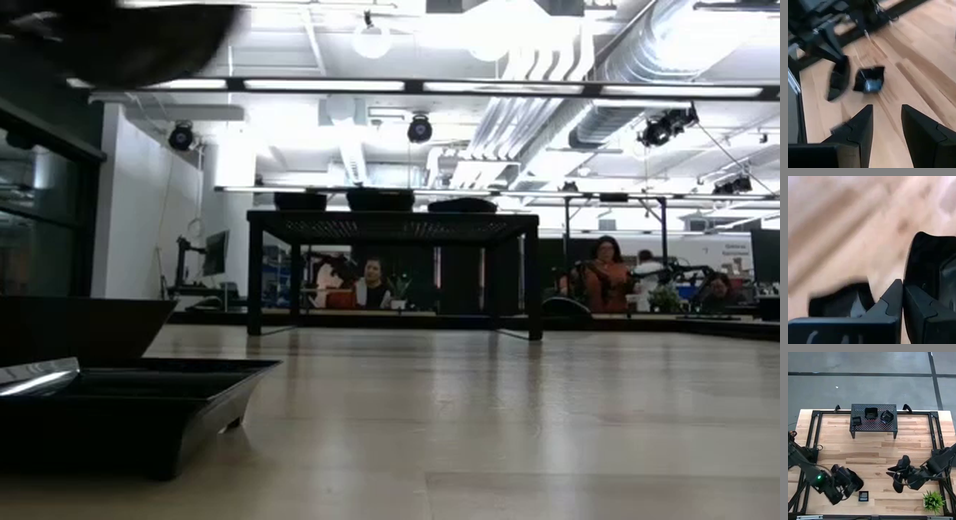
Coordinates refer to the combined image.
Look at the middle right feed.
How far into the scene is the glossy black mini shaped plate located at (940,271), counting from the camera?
12.9 centimetres
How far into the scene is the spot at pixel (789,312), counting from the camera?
23.9 centimetres
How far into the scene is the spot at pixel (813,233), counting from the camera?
28.9 centimetres
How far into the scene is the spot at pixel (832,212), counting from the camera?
30.8 centimetres
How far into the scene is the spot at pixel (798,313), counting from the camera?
23.9 centimetres
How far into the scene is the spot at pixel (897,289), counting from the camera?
8.5 centimetres
